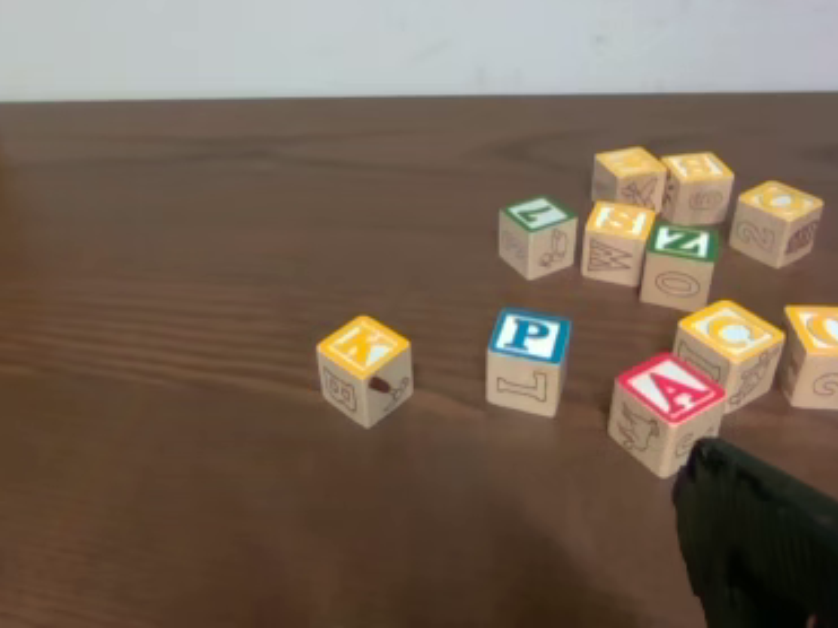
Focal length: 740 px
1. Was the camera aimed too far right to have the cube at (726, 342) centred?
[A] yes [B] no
[B]
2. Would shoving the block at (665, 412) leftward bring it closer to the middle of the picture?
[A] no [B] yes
[B]
